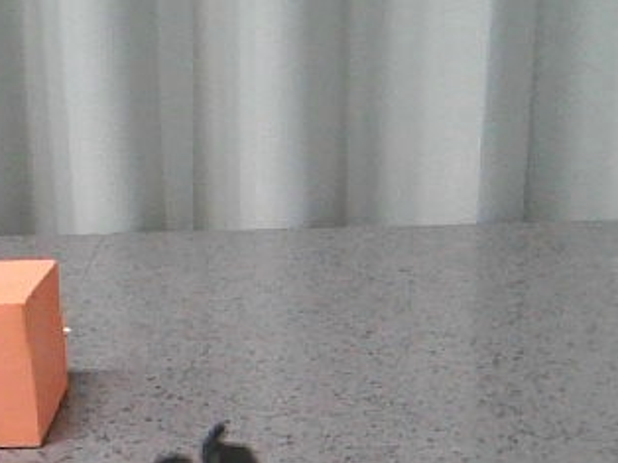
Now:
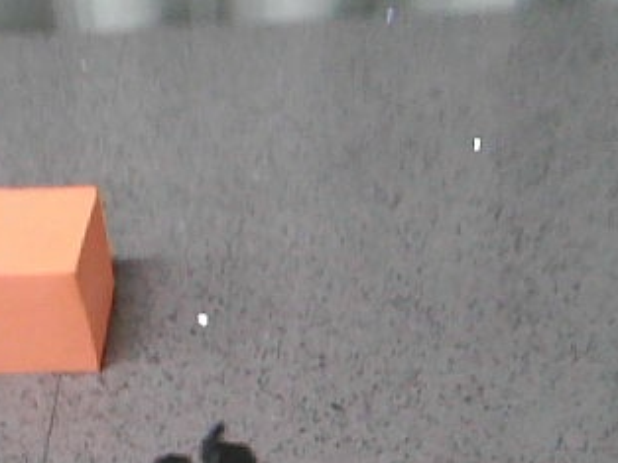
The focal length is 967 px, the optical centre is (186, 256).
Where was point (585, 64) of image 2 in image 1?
[549, 255]
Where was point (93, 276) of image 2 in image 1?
[42, 339]
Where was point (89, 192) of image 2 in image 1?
[47, 262]
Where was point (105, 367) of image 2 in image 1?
[47, 444]
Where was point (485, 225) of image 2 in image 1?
[460, 348]
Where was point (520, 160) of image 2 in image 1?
[492, 309]
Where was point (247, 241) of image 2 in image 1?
[211, 358]
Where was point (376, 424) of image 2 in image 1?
out of view
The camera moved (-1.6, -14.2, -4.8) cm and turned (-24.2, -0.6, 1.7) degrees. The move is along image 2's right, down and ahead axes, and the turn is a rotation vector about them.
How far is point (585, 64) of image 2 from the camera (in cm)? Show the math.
Match in image 1: (549, 255)
Lens distortion: small
Without the rotation = (549, 255) rotated by (24.2, 0.6, -1.7) degrees = (591, -194)
Parallax in y = -194 - 64 = -258 px
Pixels from centre = -194 - 256 = -450 px
Depth = (focal length × move down - pixels from centre × move ahead) / parallax = (967 × (-14.2) - (-450) × (-4.8)) / (-258) = (-13731.4 - 2160) / (-258) = -15891.4 / (-258) = 61.6 cm
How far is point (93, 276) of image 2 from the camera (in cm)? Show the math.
Match in image 1: (42, 339)
Lens distortion: small
Without the rotation = (42, 339) rotated by (24.2, 0.6, -1.7) degrees = (41, -78)
Parallax in y = -78 - 276 = -354 px
Pixels from centre = -78 - 256 = -334 px
Depth = (focal length × move down - pixels from centre × move ahead) / parallax = (967 × (-14.2) - (-334) × (-4.8)) / (-354) = (-13731.4 - 1603.2) / (-354) = -15334.6 / (-354) = 43.3 cm
